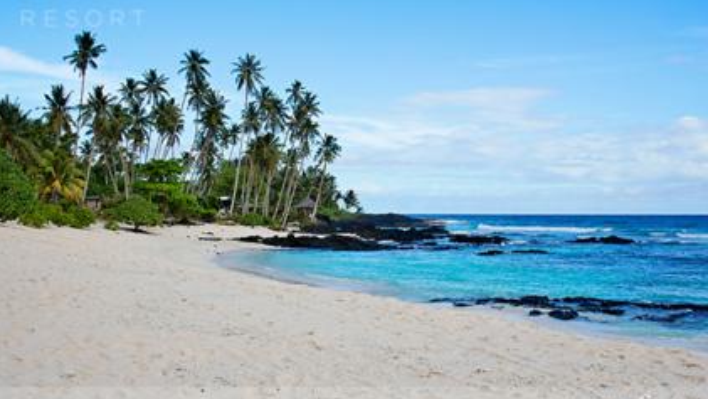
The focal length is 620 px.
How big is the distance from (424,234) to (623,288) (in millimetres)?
47140

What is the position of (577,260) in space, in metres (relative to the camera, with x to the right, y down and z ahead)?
(14.43, 3.88, 40.08)

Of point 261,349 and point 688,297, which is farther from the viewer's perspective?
point 688,297

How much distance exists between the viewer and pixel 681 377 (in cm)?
867

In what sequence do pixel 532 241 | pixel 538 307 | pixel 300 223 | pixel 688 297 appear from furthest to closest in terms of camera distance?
pixel 300 223, pixel 532 241, pixel 688 297, pixel 538 307

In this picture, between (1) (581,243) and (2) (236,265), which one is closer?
(2) (236,265)

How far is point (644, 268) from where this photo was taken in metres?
34.1

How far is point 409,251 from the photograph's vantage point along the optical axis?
46.4m

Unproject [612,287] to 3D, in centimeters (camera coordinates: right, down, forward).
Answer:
(1014, 341, 2438)

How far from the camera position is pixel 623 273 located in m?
30.7

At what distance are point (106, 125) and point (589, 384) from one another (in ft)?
183

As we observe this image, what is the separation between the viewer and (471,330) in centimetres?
1173

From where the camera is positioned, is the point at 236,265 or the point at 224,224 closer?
the point at 236,265

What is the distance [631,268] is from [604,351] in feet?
85.7

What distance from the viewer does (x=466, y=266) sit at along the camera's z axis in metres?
32.9

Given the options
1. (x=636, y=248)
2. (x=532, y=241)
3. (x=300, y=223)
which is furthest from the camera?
(x=300, y=223)

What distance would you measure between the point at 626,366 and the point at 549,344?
1660mm

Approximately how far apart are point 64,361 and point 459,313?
8.73m

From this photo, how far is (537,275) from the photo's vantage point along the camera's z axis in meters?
28.8

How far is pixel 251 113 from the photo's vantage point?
219ft

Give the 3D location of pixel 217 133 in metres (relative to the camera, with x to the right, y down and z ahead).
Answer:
(-16.44, -7.95, 74.51)

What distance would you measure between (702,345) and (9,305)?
12.8 m

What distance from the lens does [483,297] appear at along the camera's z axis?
63.4ft
